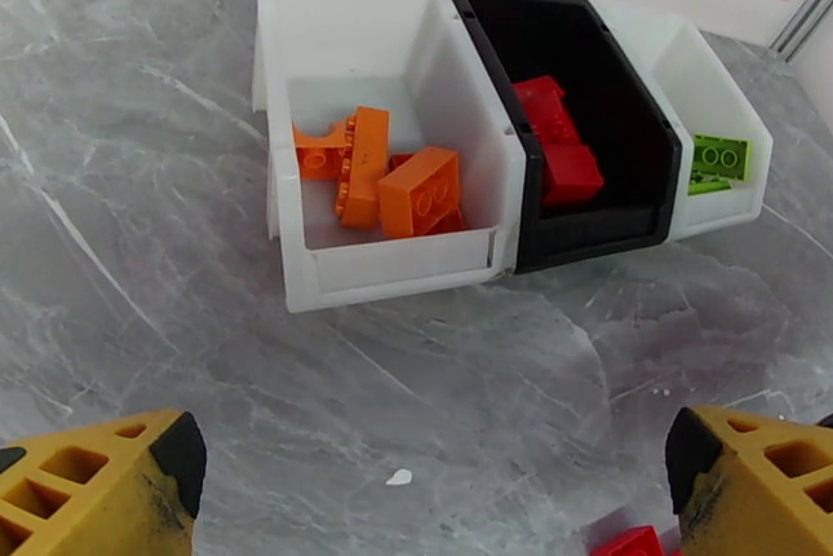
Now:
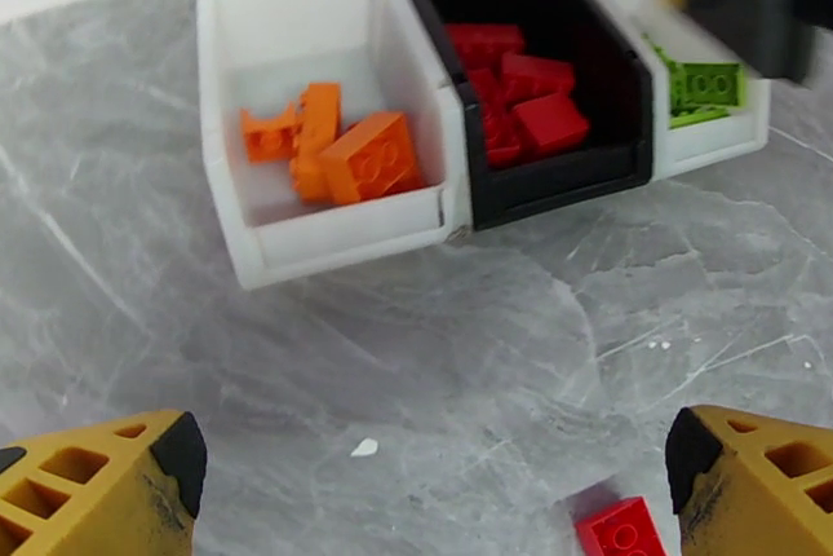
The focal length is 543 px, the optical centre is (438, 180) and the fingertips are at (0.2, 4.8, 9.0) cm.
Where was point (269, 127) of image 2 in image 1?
[316, 146]
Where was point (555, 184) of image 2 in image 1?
[588, 236]
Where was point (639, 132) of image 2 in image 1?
[663, 196]
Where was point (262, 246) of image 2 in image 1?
[319, 269]
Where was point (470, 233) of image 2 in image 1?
[511, 275]
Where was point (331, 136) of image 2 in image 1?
[384, 165]
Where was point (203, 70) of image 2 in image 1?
[268, 78]
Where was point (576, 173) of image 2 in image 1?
[606, 229]
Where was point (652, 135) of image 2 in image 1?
[674, 199]
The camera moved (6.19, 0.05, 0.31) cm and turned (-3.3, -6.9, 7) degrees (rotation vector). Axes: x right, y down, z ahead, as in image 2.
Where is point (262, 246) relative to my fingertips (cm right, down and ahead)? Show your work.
In image 1: (319, 269)
Lens distortion: small
Corrected for the turn = (319, 269) rotated by (3.3, 6.9, -7) degrees = (396, 245)
Shift in x = 396 - 262 = 134 px
Pixels from centre = 396 - 438 = -42 px
Depth = (focal length * move right - pixels from centre * move ahead) / shift = (543 * 6.19 - (-42) * 0.31) / 134 = (3361.17 - (-13.02)) / 134 = 3374.19 / 134 = 25.2 cm
Right of the camera: about -8.5 cm
Down from the camera: about 3.2 cm
From the fingertips = (right, down, depth) - fingertips = (-8.5, 3.2, 25.2) - (0.2, 4.8, 9.0) = (-8.7, -1.6, 16.2) cm
Between the fingers? no
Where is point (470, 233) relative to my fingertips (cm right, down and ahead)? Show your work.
In image 1: (511, 275)
Lens distortion: small
Corrected for the turn = (511, 275) rotated by (3.3, 6.9, -7) degrees = (587, 231)
Shift in x = 587 - 470 = 117 px
Pixels from centre = 587 - 438 = 149 px
Depth = (focal length * move right - pixels from centre * move ahead) / shift = (543 * 6.19 - 149 * 0.31) / 117 = (3361.17 - 46.19) / 117 = 3314.98 / 117 = 28.3 cm
Right of the camera = (x - centre x) * depth / focal length = (470 - 438) * 28.3 / 543 = 1.7 cm
Down from the camera = (y - centre y) * depth / focal length = (233 - 180) * 28.3 / 543 = 2.8 cm
From the fingertips = (right, down, depth) - fingertips = (1.7, 2.8, 28.3) - (0.2, 4.8, 9.0) = (1.5, -2.0, 19.3) cm
Between the fingers? no
